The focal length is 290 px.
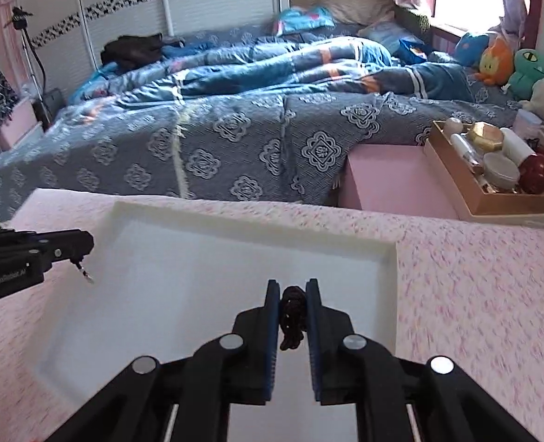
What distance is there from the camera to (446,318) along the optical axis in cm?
22.2

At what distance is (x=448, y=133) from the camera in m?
0.45

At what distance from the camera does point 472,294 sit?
0.23 m

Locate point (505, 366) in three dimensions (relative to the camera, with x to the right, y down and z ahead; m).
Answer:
(0.215, 0.140, 0.174)

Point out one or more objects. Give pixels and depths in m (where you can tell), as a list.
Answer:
- bunched black cord (292, 319)
- clasp (87, 276)
- pink speckled tablecloth (499, 316): 0.209 m
- pink box (388, 177): 0.500 m
- tray (388, 279): 0.247 m

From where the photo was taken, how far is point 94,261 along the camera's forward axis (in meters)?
0.30

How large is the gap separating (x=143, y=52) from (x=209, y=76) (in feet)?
3.44

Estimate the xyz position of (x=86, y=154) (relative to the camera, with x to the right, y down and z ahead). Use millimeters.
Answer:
(-490, -168, 623)

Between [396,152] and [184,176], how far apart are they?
0.49 m

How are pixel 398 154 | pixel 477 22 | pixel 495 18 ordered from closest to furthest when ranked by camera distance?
pixel 398 154 → pixel 495 18 → pixel 477 22

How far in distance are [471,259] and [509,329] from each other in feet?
0.30

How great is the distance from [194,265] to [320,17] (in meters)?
2.05

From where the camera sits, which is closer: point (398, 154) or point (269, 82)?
point (398, 154)

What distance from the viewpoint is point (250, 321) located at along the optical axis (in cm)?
9.2

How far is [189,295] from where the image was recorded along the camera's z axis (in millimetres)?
266

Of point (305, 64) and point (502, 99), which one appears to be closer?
point (502, 99)

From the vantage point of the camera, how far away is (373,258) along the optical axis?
10.67 inches

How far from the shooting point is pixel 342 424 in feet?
0.57
